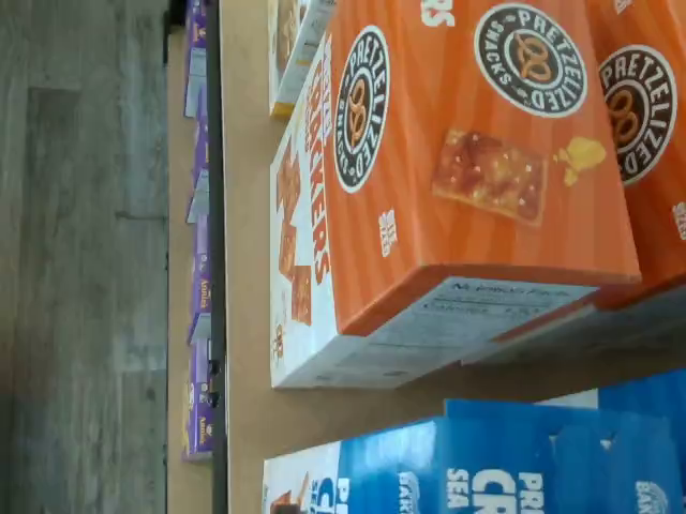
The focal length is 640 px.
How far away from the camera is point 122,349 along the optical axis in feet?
3.405

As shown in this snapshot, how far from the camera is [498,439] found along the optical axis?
156 mm

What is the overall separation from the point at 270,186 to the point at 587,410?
272 mm

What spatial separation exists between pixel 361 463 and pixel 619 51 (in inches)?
7.73

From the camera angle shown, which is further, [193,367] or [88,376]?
[88,376]

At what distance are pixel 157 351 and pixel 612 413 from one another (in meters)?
0.970

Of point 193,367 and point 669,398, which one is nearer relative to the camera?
point 669,398

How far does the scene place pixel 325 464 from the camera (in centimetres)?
23.9

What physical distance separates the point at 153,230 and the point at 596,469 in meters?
1.046

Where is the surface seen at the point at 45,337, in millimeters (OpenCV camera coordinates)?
(-475, 107, 1008)

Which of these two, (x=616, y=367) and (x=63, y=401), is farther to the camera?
(x=63, y=401)

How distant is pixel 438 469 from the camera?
15.5cm

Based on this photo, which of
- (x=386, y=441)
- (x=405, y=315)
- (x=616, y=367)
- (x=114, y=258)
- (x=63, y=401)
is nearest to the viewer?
(x=386, y=441)

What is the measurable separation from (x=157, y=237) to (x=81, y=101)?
0.941 ft

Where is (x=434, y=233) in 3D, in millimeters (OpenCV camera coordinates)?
(22, -9, 175)

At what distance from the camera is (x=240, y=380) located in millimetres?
357

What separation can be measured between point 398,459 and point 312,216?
130 mm

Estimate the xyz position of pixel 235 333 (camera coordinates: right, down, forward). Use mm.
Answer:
(-66, 37, 365)

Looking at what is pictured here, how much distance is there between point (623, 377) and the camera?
0.419 meters

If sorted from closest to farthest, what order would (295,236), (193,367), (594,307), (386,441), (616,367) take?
(386,441)
(594,307)
(295,236)
(616,367)
(193,367)

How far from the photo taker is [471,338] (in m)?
0.253

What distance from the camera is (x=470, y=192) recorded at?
0.594ft

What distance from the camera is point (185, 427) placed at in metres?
0.876
